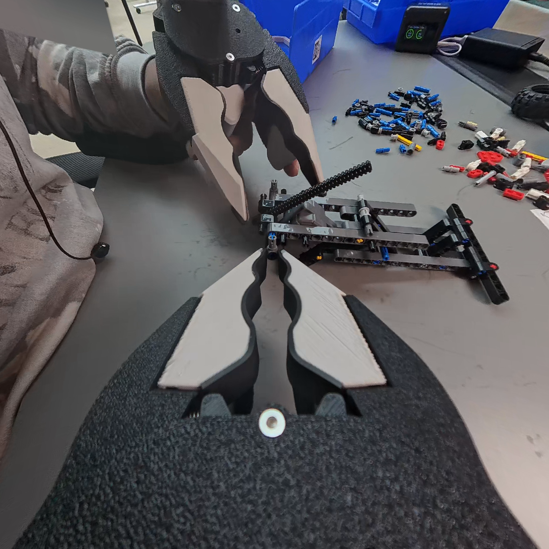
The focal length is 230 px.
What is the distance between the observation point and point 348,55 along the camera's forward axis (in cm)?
46.2

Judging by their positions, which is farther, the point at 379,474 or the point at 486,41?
the point at 486,41

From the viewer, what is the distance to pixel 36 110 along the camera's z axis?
26.9 centimetres

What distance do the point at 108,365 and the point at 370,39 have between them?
73.4 centimetres

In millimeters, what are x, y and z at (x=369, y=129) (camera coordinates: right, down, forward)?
(131, -200, 319)

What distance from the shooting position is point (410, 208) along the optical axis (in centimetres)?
18.3

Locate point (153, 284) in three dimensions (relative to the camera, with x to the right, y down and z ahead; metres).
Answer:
(-0.107, 0.008, 0.204)

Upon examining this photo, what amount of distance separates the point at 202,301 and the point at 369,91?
0.465 meters

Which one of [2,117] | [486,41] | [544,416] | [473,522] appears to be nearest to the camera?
[473,522]

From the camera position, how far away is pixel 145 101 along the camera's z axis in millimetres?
239

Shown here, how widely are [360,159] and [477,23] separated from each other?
540 millimetres

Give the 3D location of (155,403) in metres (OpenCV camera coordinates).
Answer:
(-0.030, 0.033, 0.059)

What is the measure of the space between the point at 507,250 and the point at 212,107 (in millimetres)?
273

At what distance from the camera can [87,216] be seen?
224 mm

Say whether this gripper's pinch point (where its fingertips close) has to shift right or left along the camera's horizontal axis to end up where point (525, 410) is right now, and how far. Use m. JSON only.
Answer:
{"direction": "right", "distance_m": 0.158}

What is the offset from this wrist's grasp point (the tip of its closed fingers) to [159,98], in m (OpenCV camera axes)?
(-0.117, -0.165, 0.081)

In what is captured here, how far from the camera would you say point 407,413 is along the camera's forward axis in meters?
0.057

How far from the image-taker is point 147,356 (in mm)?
71

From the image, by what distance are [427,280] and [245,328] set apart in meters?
0.181

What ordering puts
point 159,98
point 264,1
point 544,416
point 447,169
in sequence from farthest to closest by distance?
point 264,1, point 447,169, point 159,98, point 544,416

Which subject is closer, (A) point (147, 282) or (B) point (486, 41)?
(A) point (147, 282)

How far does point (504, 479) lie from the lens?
128 mm

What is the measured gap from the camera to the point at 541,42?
394 millimetres

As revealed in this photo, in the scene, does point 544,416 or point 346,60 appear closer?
point 544,416

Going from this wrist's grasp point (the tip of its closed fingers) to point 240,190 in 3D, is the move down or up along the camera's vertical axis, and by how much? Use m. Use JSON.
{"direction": "up", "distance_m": 0.043}

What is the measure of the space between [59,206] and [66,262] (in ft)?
0.179

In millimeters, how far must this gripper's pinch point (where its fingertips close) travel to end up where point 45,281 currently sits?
183
